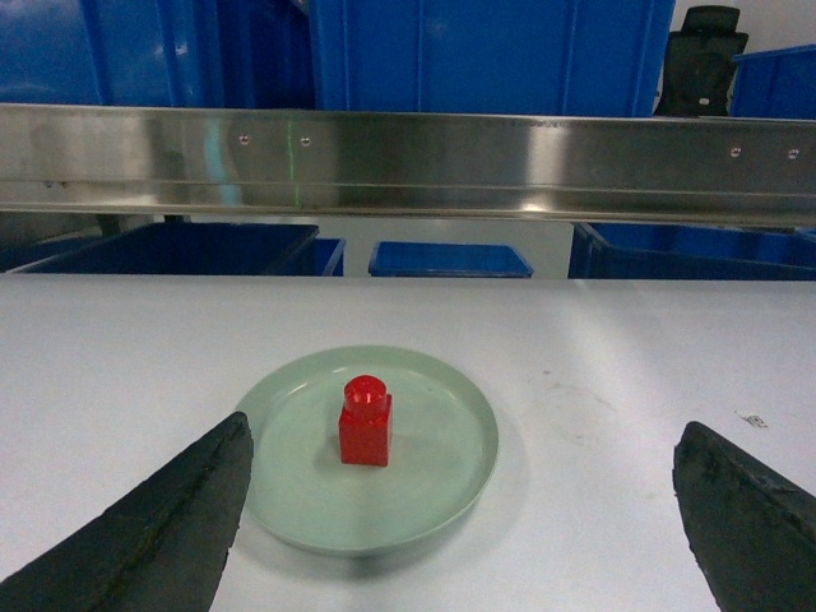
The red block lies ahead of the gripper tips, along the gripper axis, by sixteen centimetres.
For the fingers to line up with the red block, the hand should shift four centimetres to the left.
